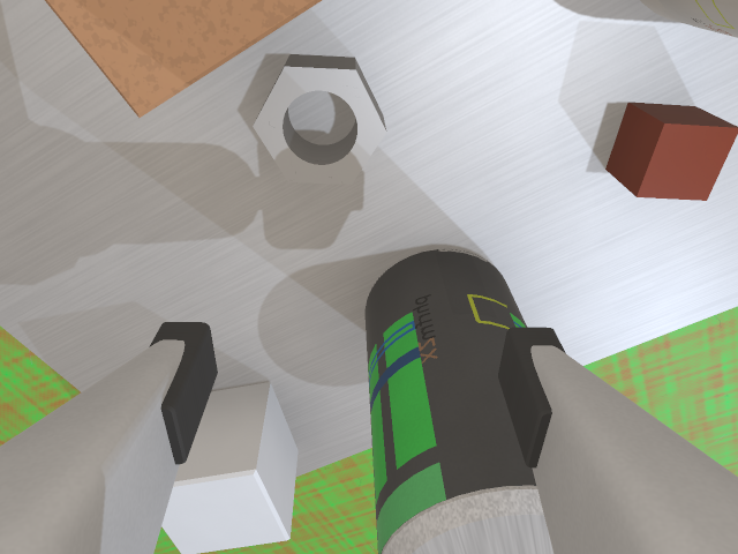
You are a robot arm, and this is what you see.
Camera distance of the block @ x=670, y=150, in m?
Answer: Looks like 0.175m.
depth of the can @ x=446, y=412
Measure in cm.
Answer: Roughly 14.7cm from the viewpoint.
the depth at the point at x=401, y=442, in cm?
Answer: Somewhere near 14.9cm.
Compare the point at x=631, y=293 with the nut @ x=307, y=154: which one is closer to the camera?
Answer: The nut @ x=307, y=154 is closer to the camera.
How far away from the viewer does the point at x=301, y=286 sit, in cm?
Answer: The point at x=301, y=286 sits about 23.1cm away.
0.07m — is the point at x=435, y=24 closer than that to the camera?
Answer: Nope
